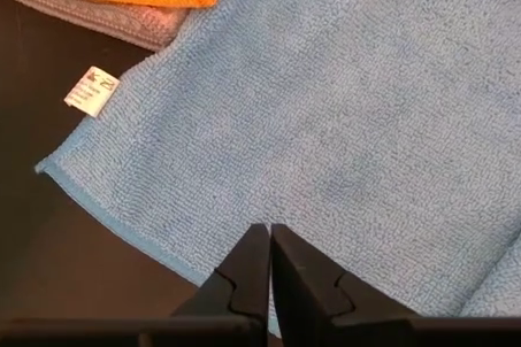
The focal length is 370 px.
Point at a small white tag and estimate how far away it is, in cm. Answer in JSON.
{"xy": [92, 90], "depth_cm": 17.8}
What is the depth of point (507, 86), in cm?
16.0
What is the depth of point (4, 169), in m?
0.18
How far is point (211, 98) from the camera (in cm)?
17.1
